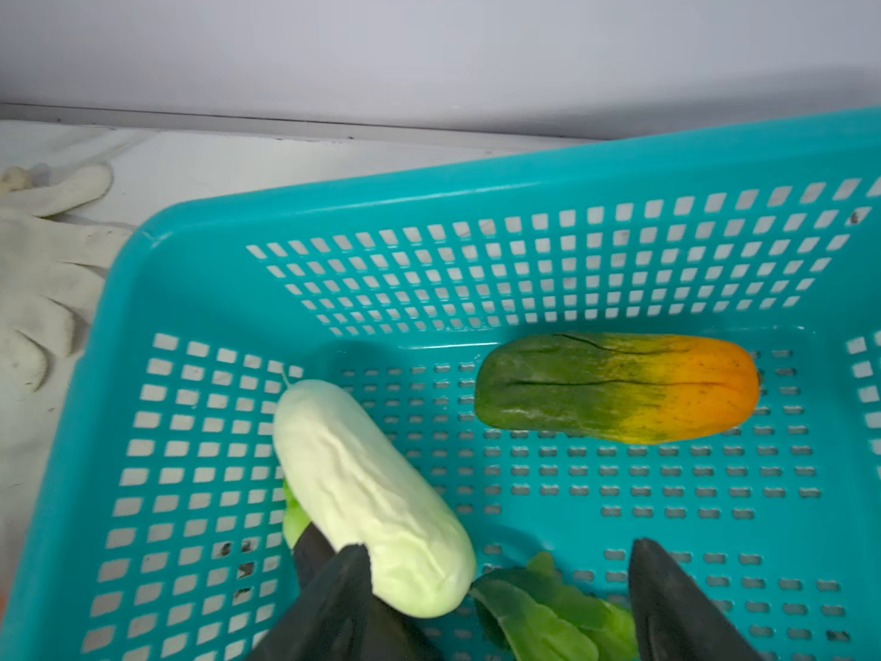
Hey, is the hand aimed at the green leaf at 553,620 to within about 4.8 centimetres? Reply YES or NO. NO
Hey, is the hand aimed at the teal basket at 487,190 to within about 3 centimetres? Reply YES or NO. NO
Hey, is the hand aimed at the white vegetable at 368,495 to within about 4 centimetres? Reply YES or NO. NO
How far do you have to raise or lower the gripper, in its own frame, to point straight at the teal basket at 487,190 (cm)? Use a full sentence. The TCP, moving up or down in gripper coordinates to center on the teal basket at 487,190, needs to go 6.5 centimetres up.
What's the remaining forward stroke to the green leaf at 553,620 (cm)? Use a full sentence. The green leaf at 553,620 lies ahead of the gripper tips, along the gripper axis, by 4.5 centimetres.
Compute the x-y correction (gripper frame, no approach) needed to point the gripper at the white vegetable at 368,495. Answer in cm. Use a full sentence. The alignment correction needed for the white vegetable at 368,495 in the gripper's frame is 5.5 centimetres left and 5.4 centimetres down.
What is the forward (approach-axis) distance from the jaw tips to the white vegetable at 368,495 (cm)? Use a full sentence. The forward distance from the fingertips along the approach axis to the white vegetable at 368,495 is 6.9 centimetres.
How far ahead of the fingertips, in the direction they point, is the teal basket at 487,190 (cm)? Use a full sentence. The approach-axis offset between the TCP and the teal basket at 487,190 is 9.1 centimetres.
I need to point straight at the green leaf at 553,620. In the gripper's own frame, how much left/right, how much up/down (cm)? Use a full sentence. Aligning the claw with the green leaf at 553,620 in the gripper's frame takes 2.8 centimetres right and 10.2 centimetres down.
